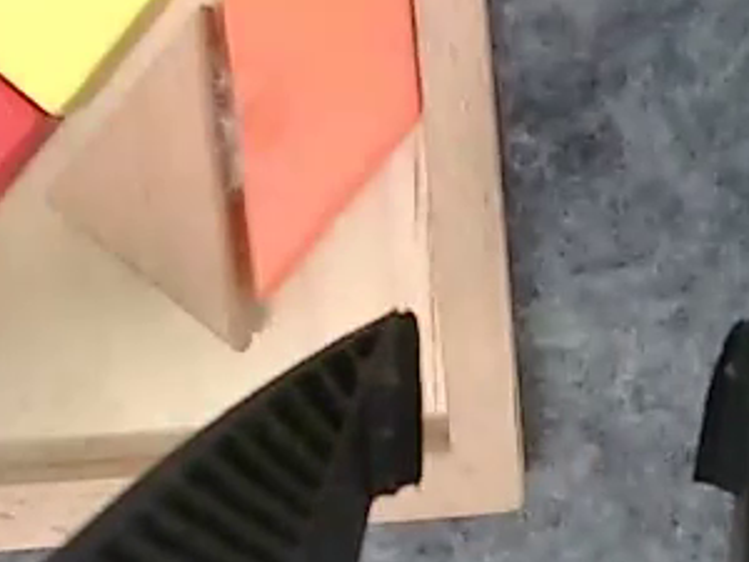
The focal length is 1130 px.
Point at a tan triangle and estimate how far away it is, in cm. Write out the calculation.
Location: (163, 213)
Edge pixels: (50, 198), (241, 173)
Apparent span = √((241 − 50)² + (198 − 173)²) = 193 px
Physical span ≈ 2.8 cm
Depth = focal length × physical span / apparent span = 1130 × 2.8 / 193 = 16.4 cm
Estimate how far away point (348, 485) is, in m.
0.108
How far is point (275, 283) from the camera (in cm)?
16.6
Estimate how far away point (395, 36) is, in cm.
16.1
